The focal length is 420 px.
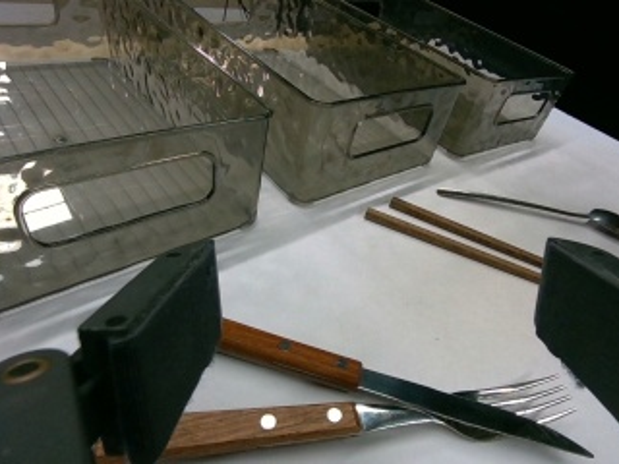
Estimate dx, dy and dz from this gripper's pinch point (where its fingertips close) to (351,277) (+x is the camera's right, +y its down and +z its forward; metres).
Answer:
(0.005, 0.019, 0.136)

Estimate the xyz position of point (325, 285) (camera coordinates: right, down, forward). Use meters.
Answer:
(0.010, 0.030, 0.241)

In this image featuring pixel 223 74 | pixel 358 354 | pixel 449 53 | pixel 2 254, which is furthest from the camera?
pixel 449 53

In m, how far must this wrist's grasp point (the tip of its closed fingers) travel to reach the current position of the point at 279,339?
0.10

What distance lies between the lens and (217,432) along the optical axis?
162 millimetres

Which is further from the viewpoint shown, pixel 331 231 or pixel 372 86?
pixel 372 86

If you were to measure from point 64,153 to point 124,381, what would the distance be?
13.5 centimetres

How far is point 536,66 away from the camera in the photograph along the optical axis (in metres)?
0.43

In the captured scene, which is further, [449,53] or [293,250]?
[449,53]

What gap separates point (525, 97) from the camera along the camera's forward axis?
0.37 metres

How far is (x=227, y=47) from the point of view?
29.4 centimetres

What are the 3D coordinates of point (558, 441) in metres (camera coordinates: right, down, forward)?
(0.110, 0.093, 0.175)

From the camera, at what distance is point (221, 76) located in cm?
24.7

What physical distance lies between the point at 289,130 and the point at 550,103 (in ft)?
0.99

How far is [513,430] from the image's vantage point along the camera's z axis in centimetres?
17.8

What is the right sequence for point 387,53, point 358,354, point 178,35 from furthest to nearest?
point 387,53 → point 178,35 → point 358,354

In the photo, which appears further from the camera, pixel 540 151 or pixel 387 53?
pixel 540 151

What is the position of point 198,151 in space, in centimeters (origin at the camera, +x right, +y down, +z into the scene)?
(-5.2, -3.8, 20.5)

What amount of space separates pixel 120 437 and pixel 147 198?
218 millimetres

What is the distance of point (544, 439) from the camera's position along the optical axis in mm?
175

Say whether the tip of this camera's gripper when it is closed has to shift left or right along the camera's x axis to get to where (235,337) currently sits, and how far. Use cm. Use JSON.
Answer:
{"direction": "left", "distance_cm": 5.3}

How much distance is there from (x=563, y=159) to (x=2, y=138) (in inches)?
19.23

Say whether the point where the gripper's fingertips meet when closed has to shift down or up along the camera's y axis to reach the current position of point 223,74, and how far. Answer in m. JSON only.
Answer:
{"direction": "up", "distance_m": 0.098}

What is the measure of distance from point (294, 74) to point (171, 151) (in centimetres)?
30.5

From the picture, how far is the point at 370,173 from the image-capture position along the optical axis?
0.31 metres

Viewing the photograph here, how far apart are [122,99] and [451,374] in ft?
1.05

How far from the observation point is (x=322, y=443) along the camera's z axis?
0.17m
